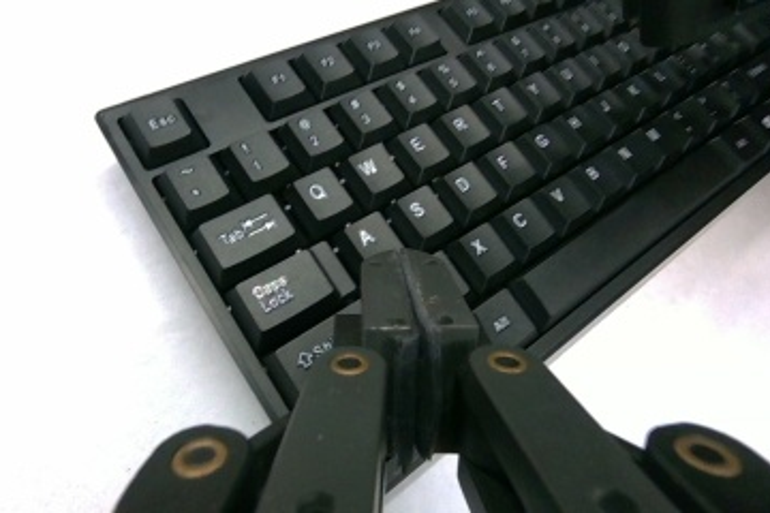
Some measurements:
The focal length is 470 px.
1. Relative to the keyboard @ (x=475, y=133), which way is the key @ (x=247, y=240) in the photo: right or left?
Left
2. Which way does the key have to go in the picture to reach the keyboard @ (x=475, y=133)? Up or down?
Up
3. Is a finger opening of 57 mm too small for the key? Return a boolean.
False
